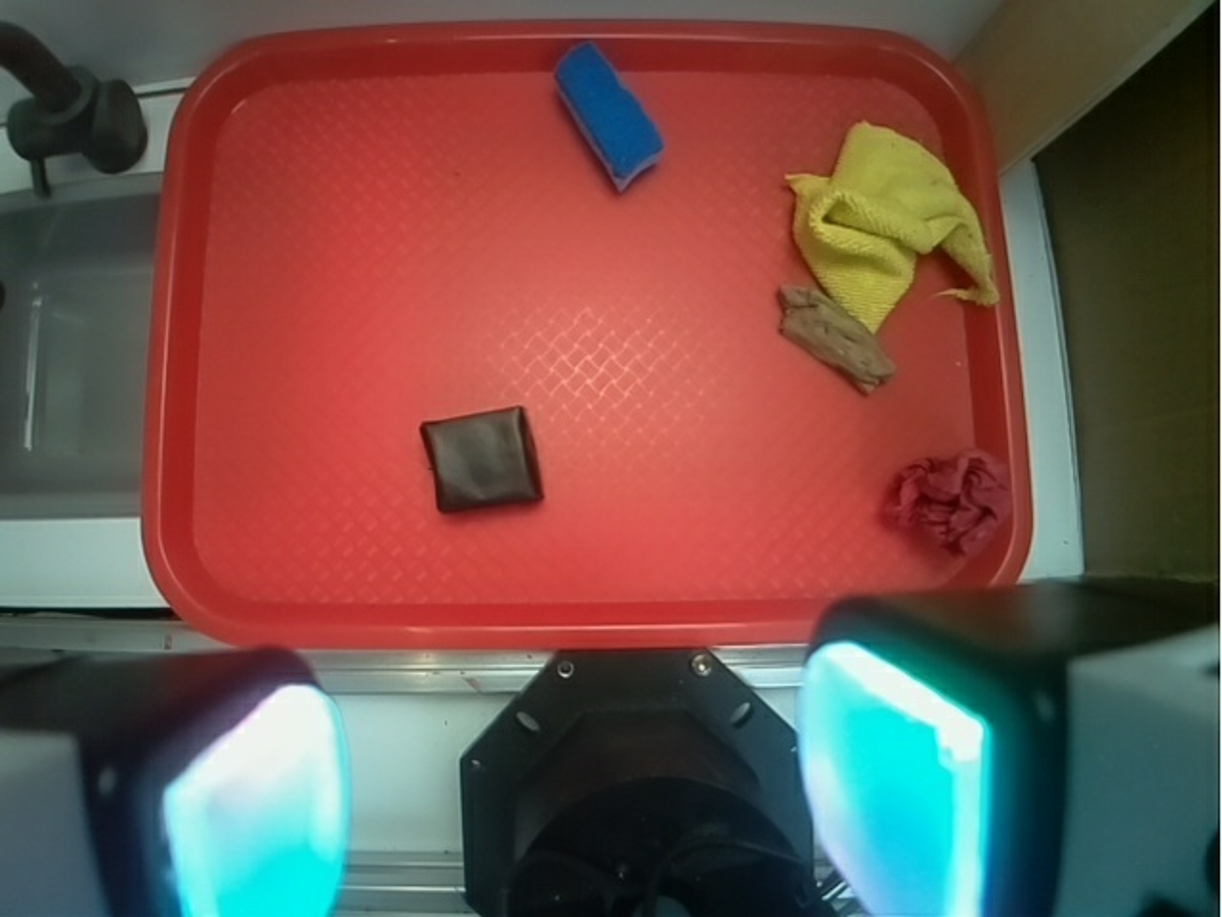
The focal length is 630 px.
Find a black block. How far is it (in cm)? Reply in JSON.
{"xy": [484, 461], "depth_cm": 28.4}
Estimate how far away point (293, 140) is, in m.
0.308
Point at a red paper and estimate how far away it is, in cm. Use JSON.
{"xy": [946, 497], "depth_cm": 26.7}
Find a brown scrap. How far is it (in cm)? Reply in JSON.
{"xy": [835, 339], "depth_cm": 29.0}
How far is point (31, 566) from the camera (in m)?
0.289
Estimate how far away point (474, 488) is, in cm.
28.4
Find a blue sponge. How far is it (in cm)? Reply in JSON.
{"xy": [610, 113], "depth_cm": 29.6}
